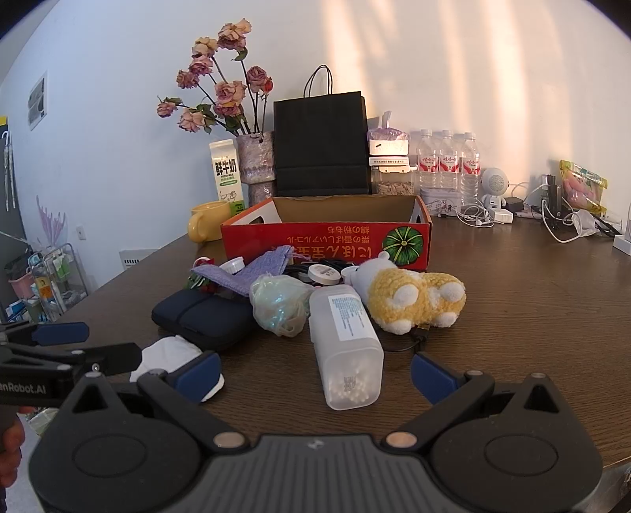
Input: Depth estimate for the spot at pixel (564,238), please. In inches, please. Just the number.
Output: 20.2
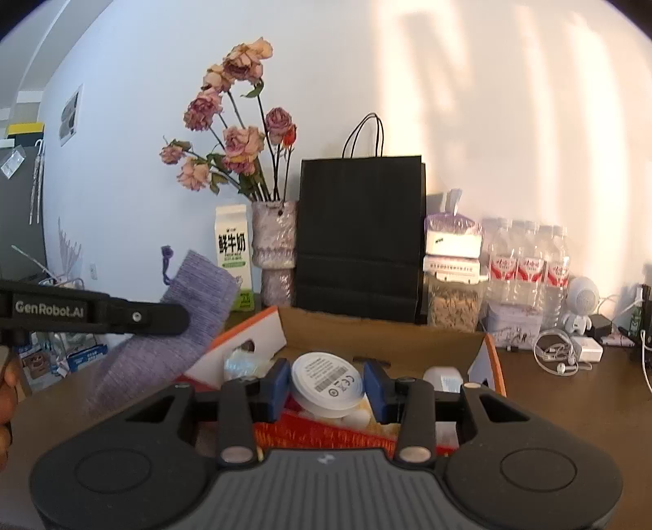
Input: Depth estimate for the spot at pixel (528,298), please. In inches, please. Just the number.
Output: 20.5
